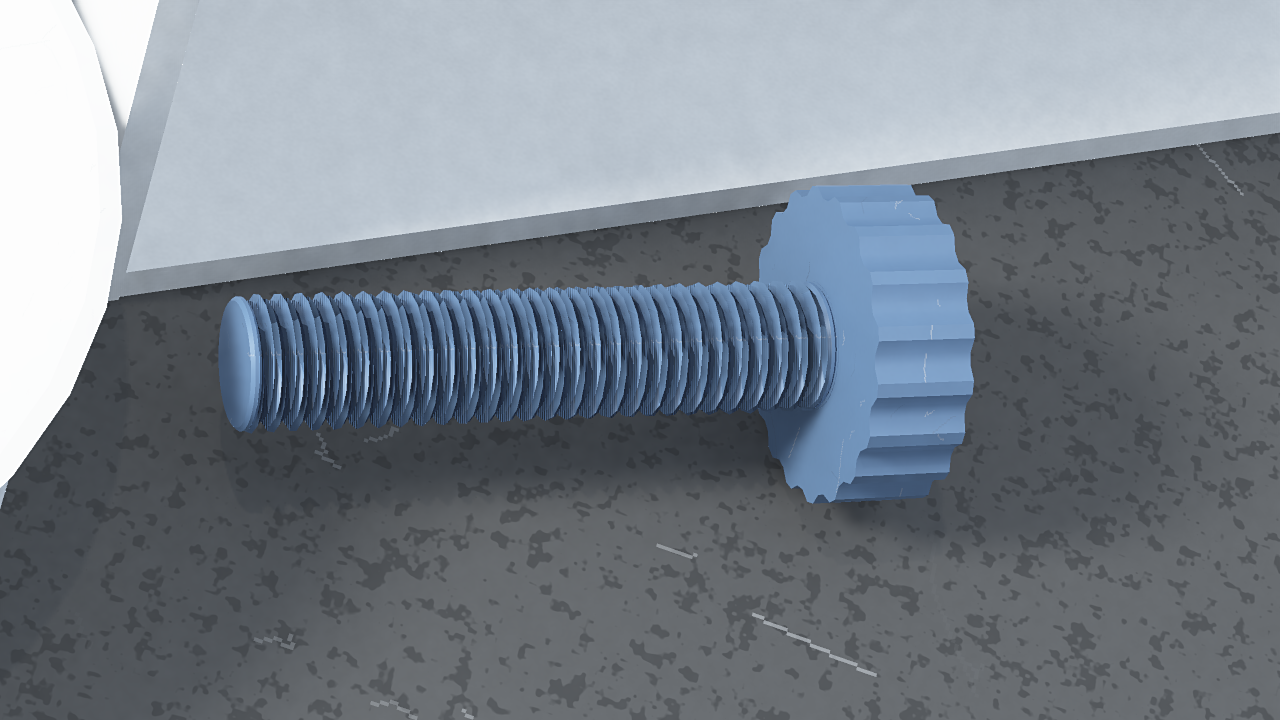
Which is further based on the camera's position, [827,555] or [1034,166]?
[1034,166]

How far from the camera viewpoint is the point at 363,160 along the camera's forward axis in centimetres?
57.1

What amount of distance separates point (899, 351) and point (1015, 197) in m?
0.092

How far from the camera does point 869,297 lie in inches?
20.90

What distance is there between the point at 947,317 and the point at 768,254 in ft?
0.137

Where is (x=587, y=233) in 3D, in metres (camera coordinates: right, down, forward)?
(-0.008, -0.020, 0.584)

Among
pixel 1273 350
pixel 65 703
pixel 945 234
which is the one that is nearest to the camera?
pixel 65 703

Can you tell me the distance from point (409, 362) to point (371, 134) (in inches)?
2.64

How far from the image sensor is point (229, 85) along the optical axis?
0.573m

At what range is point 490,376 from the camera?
525mm

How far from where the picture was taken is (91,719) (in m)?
0.506

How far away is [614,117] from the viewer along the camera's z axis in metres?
0.591

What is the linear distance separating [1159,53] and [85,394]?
0.677ft

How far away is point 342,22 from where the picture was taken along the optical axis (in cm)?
58.7

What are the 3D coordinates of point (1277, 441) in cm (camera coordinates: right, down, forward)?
(10.4, 1.3, 59.8)

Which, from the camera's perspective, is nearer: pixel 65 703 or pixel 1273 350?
pixel 65 703

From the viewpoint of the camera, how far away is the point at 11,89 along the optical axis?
527mm
